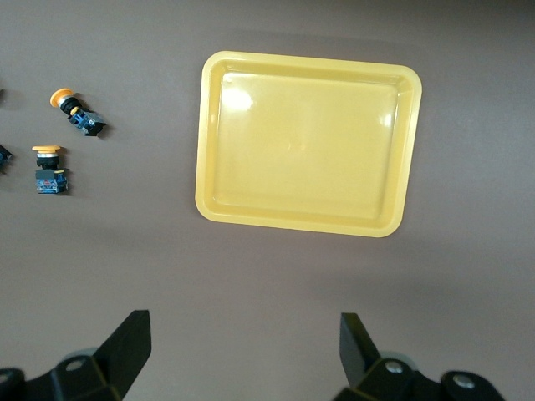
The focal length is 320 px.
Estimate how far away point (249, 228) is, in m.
0.559
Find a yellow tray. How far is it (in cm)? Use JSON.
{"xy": [308, 142], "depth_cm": 53.0}
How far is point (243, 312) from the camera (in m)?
0.584
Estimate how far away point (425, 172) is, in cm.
52.8
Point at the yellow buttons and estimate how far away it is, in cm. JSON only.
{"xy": [48, 170], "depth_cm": 53.5}
